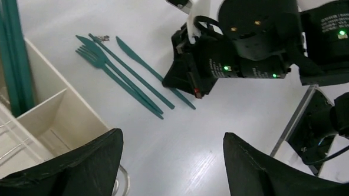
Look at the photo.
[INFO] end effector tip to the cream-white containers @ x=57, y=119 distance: 14 cm
